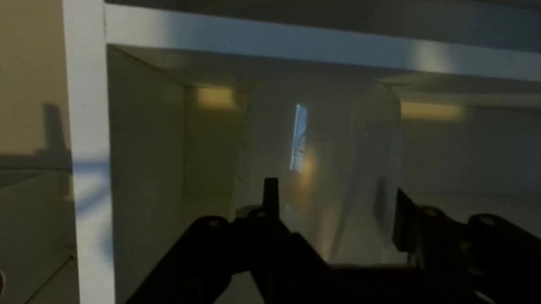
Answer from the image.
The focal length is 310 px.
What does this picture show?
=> A dark gripper reaches toward a translucent, shiny object inside a white-edged shelf or compartment.
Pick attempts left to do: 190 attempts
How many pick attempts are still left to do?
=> There are 190 attempts left to do.
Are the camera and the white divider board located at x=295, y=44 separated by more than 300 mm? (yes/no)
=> No.
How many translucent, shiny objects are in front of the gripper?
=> There is one translucent, shiny object.
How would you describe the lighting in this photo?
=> Dim, with a few bright patches
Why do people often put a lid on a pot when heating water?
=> A lid keeps heat in, so the water boils faster.
